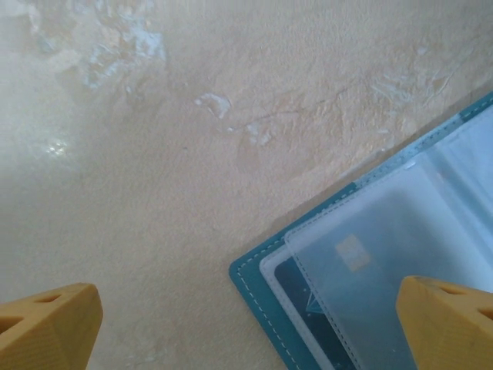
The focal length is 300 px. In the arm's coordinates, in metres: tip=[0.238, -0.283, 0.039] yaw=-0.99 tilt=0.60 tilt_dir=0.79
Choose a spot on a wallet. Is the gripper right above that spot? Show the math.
Wallet: pixel (319, 284)
Where the gripper would land: (253, 280)
Gap right in the image ≈ 0.024 m
Gap up in the image ≈ 0.000 m
Image right, in the arm's axes = (cos(yaw), sin(yaw)) = (cos(-0.99), sin(-0.99)) = (0.549, -0.836)
Image up, in the arm's axes = (-sin(yaw), cos(yaw)) = (0.836, 0.549)
Move = gap right · image right + gap up · image up = 0.024 · (0.549, -0.836) + 0.000 · (0.836, 0.549) = (0.013, -0.020) m
Goal = tip + move = (0.238, -0.283) + (0.013, -0.020) = (0.251, -0.303) m
Distance to move = √(0.013² + (-0.020)²) = 0.024 m
Lined up (within 0.02 m)? 0.024 ≥ 0.02, so no
